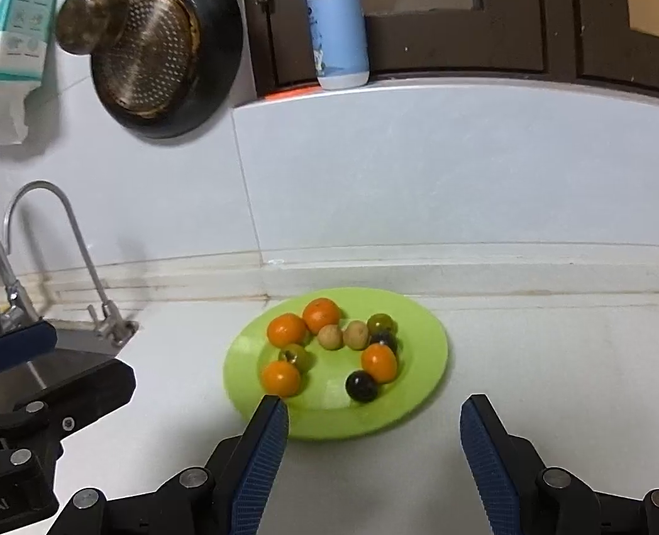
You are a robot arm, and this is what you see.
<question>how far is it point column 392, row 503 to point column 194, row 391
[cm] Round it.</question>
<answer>Roughly 23 cm in a straight line.</answer>
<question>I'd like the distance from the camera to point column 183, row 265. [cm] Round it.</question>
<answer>54 cm or so.</answer>
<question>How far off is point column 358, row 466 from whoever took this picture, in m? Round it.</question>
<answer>Roughly 0.27 m.</answer>
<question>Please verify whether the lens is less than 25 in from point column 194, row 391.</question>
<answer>Yes</answer>
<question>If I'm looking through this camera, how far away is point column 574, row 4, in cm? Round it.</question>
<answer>Maybe 32 cm.</answer>
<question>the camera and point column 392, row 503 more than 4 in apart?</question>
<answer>Yes</answer>
